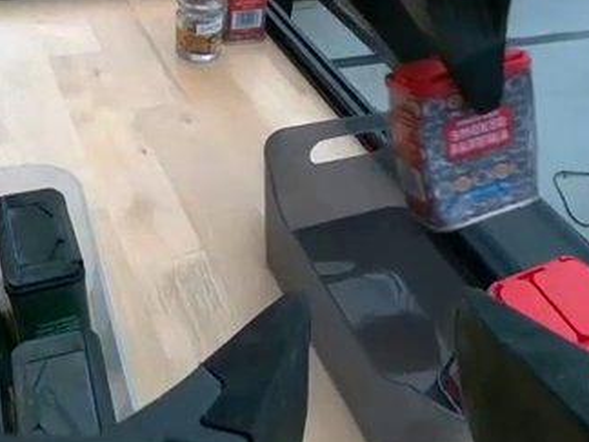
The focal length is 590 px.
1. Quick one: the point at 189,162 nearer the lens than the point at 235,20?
Yep.
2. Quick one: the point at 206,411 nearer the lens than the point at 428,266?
Yep.
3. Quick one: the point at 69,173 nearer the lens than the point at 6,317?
Nope.
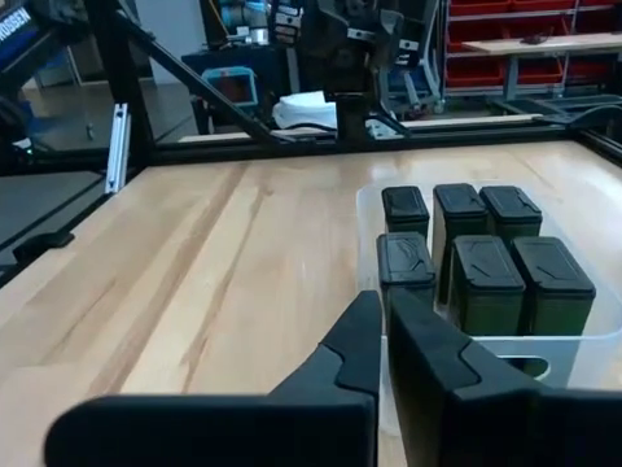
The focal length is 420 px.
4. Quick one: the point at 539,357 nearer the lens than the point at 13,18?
Yep.
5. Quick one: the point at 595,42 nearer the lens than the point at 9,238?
Nope.
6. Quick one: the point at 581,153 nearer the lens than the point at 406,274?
Nope.
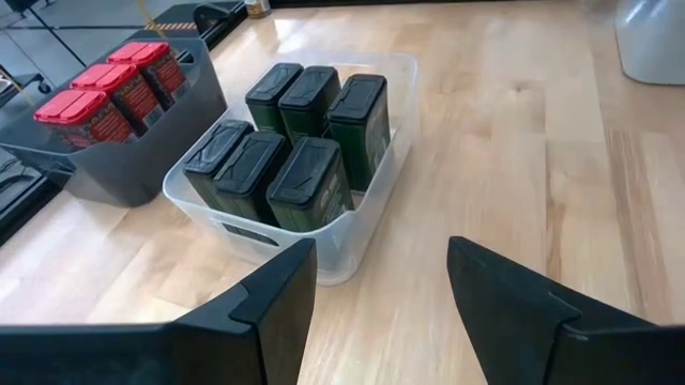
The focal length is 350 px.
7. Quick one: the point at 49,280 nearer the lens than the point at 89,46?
Yep.
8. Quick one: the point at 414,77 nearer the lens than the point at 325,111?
Nope.
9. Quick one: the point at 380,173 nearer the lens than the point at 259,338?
Nope.
